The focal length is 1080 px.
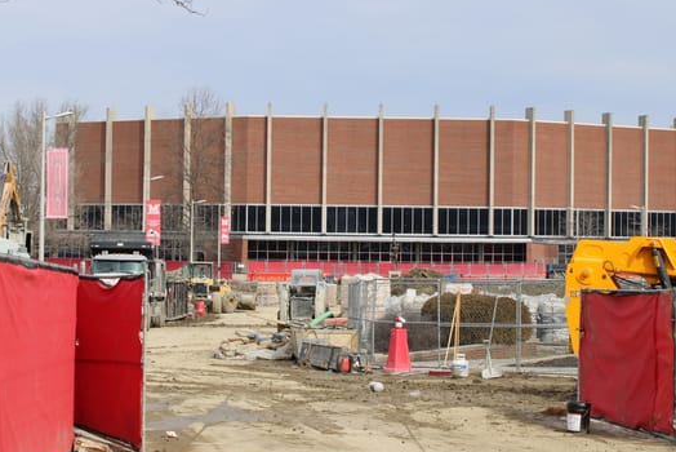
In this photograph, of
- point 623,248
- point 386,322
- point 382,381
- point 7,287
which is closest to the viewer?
point 7,287

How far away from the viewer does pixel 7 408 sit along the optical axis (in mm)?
9329

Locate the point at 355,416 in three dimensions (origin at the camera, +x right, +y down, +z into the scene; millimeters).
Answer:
(291, 3158, 18053)

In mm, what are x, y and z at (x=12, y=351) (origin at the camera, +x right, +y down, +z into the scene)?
(-2837, 1095, 9511)

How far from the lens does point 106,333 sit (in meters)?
12.7

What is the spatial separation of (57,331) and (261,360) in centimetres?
1767

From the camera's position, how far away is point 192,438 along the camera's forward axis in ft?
48.9

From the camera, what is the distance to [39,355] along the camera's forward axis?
10.6 m

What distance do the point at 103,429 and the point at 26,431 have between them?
3041 mm

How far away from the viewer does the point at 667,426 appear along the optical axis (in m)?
15.0

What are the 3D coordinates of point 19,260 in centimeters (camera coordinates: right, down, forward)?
(-283, 30, 971)

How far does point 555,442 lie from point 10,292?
856 cm

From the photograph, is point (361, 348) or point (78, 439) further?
point (361, 348)

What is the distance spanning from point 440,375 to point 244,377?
452cm

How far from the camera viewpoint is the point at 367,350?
27049 mm

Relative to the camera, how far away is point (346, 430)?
639 inches

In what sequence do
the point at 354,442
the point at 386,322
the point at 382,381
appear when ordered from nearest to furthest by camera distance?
the point at 354,442 → the point at 382,381 → the point at 386,322

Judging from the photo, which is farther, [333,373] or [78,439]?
[333,373]

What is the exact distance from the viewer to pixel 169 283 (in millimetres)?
46072

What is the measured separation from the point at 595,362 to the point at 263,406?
590cm

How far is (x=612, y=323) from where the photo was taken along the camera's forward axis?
16713mm

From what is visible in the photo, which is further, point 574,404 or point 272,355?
point 272,355

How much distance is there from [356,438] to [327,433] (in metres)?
0.63
